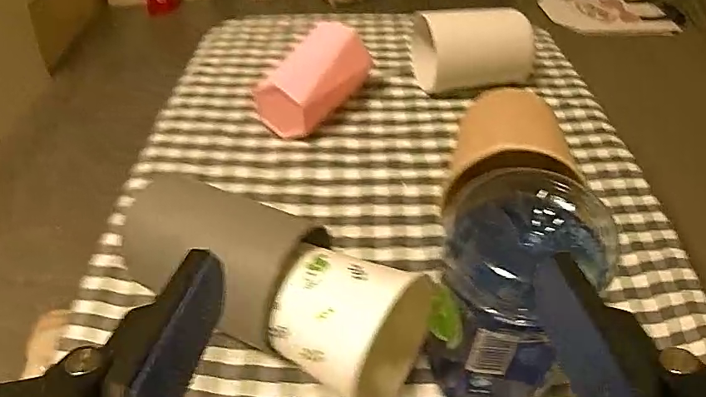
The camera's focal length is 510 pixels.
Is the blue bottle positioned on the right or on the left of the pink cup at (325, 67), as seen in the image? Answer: right
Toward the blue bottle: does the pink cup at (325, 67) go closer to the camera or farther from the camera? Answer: closer
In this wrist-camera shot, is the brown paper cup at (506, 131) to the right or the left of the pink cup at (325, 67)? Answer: right
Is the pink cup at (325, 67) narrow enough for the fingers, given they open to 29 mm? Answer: nope
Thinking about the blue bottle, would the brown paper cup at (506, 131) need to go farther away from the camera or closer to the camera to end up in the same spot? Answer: closer
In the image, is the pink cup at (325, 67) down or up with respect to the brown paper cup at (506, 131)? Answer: up
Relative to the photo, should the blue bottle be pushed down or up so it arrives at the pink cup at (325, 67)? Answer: up
